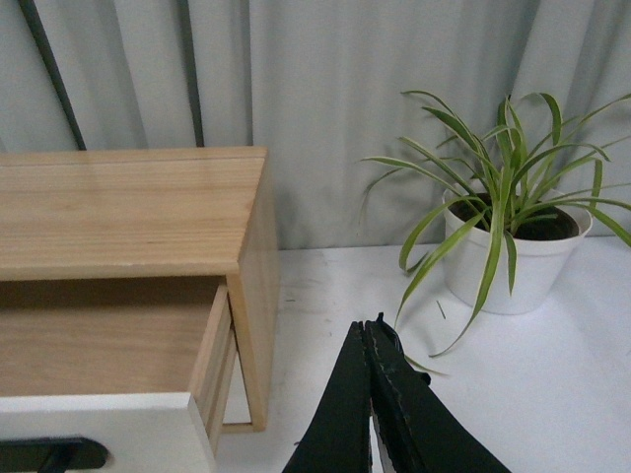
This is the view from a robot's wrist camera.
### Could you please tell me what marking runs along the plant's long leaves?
Pale lengthwise stripes

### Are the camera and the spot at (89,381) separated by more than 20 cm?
yes

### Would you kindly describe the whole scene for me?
A light wooden cabinet with an open, white-fronted drawer stands on the left of a white surface, and a leafy green plant in a white pot sits on the right. Pale grey curtains hang behind them. The dark tips of a gripper reach in from the bottom of the view.

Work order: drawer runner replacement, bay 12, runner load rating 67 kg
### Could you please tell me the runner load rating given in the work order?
67 kg

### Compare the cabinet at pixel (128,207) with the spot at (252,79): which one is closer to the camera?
Looks like the cabinet at pixel (128,207).

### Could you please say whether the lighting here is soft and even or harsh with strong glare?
Soft and fairly even

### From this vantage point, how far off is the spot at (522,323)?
51.7 cm or so.

